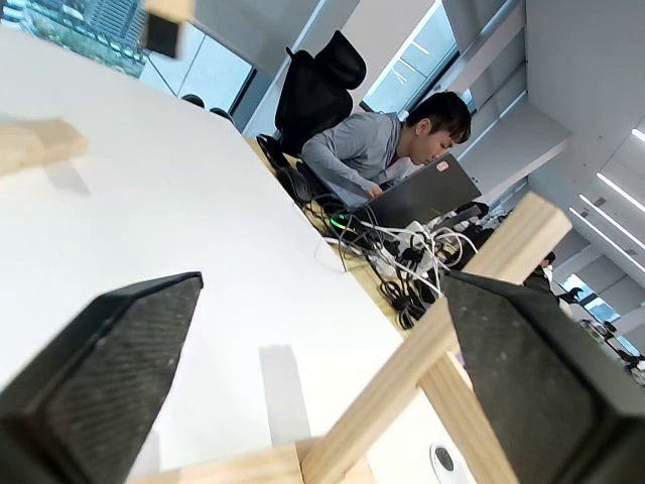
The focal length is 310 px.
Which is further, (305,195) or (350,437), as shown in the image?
(305,195)

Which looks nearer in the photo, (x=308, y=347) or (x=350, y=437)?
(x=350, y=437)

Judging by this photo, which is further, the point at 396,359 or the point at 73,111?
the point at 73,111

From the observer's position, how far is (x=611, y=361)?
0.051 metres

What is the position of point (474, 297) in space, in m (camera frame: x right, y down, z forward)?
(0.041, 0.011, 0.083)

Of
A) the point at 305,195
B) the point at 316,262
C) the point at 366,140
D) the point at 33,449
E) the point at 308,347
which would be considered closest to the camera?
the point at 33,449

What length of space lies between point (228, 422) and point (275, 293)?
0.527ft

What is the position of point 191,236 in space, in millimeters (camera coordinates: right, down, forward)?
(-147, -25, 343)

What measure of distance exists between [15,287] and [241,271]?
0.189 meters

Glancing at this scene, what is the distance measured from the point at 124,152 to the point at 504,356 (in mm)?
442

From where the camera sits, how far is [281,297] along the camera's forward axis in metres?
0.367

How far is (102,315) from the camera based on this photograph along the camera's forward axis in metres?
0.062

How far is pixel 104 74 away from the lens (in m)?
0.480

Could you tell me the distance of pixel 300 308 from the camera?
0.377 meters

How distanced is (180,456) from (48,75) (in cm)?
48.6

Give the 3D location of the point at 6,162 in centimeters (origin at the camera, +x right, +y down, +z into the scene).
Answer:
(-27.2, -8.2, 25.7)

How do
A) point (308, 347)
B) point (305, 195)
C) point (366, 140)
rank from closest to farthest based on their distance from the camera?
1. point (308, 347)
2. point (305, 195)
3. point (366, 140)

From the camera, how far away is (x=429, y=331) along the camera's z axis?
171 millimetres

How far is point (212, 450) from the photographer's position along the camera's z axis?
0.677 feet

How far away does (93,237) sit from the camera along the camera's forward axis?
26.3 centimetres

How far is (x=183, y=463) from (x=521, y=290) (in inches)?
8.48

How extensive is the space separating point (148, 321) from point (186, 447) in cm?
17.4

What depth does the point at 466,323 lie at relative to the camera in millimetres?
87
